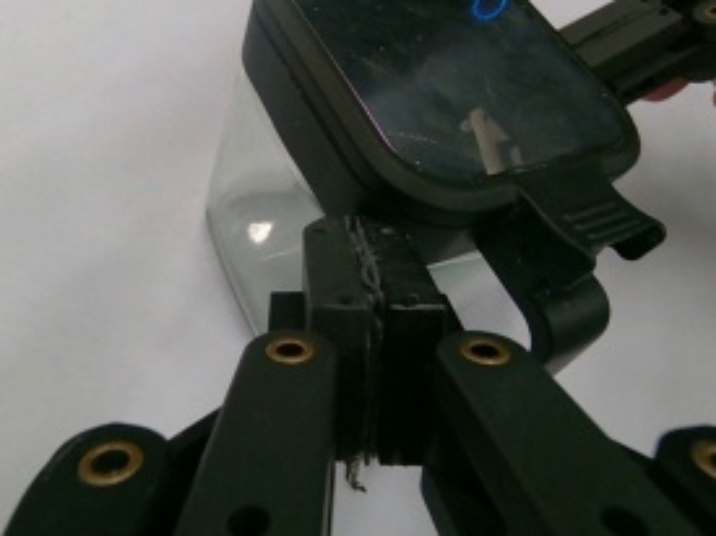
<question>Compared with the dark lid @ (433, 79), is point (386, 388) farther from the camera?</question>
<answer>No.</answer>
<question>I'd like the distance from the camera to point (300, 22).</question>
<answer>0.102 m.</answer>
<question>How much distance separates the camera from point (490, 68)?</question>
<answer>0.116 m.</answer>
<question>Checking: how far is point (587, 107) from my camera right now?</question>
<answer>0.128 m.</answer>
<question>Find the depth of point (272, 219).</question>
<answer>0.184 m.</answer>
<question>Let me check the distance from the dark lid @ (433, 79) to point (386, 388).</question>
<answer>0.059 m.</answer>
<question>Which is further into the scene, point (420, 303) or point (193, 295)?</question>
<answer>Point (193, 295).</answer>
